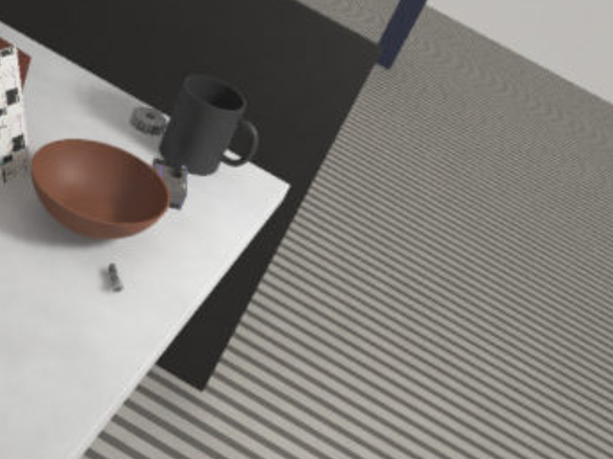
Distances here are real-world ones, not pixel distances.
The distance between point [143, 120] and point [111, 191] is 180 mm.
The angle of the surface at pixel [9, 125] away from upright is 25°.
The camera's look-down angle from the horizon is 30°.
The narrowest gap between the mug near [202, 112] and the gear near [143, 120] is 11 mm.
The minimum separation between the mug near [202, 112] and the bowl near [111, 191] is 104 mm.
